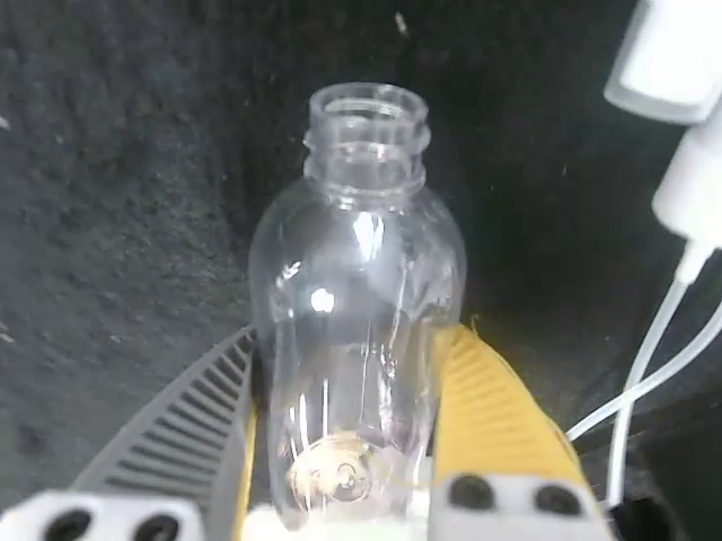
distance camera pixel x=600, y=80
Give it in cm. Answer in JSON.
=> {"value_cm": 10.5}
Which object lies further away from the lens, pixel x=176, y=284 or pixel x=186, y=135? Answer in JSON.
=> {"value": "pixel x=176, y=284"}
Which is closer: pixel x=516, y=186, pixel x=42, y=25? Answer in JSON.
=> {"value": "pixel x=42, y=25"}
Calculate the distance from pixel x=208, y=461 to pixel x=42, y=25. Give it in cm. Answer in JSON.
=> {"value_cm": 9.1}
How far from the camera would you say pixel x=165, y=143 is? Give it in cm. Answer in JSON.
=> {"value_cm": 11.0}
